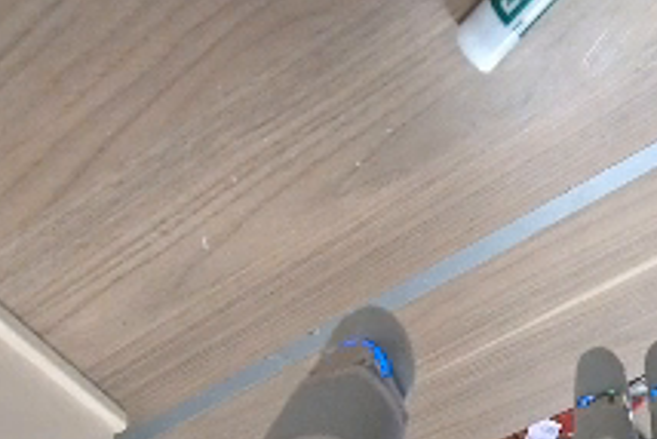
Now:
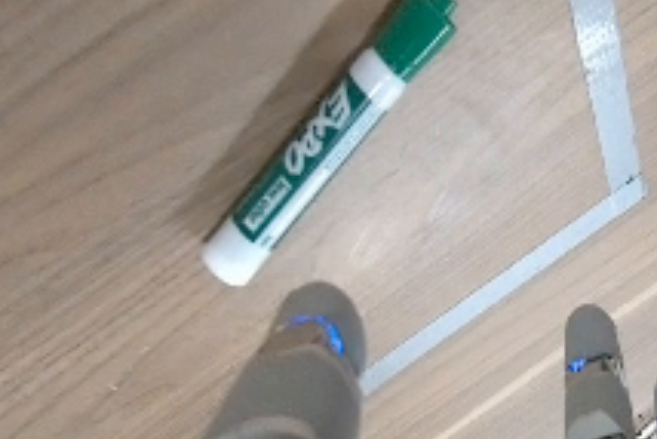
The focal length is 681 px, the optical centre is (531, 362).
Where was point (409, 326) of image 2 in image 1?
[620, 150]
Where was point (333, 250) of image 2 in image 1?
[568, 52]
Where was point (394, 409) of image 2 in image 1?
[589, 236]
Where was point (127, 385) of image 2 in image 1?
[369, 163]
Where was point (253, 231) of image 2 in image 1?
[507, 14]
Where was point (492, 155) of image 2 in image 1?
out of view
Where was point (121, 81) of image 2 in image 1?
out of view
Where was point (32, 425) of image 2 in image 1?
[291, 187]
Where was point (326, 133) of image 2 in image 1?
out of view
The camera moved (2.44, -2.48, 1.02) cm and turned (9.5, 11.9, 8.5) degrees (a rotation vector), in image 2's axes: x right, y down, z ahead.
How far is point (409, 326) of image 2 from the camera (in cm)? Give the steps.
Match in image 1: (620, 150)
Lens distortion: small, but non-square pixels can throw off triangulation
Estimated depth: about 34.9 cm
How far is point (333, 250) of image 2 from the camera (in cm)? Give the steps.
Match in image 1: (568, 52)
Lens distortion: small, but non-square pixels can throw off triangulation
Estimated depth: about 28.5 cm
